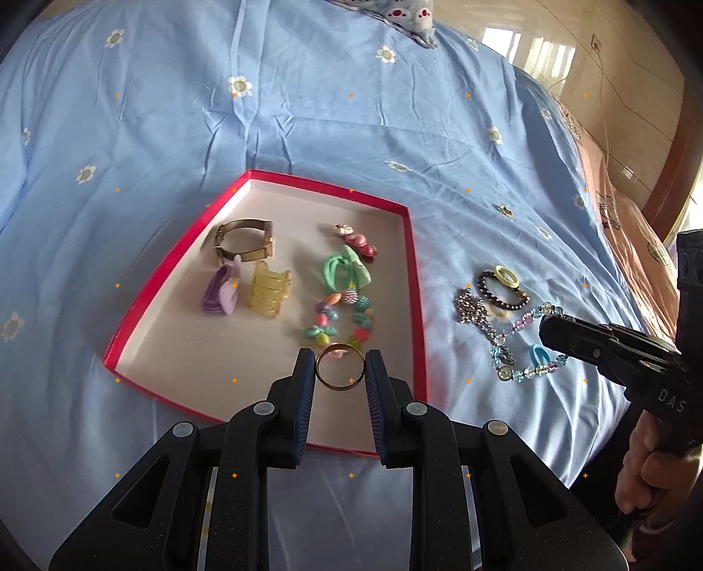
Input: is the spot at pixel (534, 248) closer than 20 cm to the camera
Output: nope
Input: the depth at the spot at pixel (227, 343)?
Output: 18.4 cm
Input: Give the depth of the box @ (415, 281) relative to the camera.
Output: 23.5 cm
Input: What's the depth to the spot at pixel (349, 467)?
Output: 14.4 cm
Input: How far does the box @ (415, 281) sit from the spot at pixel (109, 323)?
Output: 27.2 cm
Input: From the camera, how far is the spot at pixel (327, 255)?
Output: 27.1 cm
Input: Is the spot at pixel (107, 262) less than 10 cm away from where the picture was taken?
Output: nope
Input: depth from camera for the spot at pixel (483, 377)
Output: 19.9 cm
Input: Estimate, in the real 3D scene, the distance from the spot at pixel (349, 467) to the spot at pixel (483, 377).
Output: 13.3 cm
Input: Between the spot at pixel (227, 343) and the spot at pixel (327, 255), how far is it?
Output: 13.4 cm
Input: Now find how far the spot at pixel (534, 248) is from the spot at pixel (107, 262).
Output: 59.2 cm
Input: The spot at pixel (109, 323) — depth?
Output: 16.6 cm
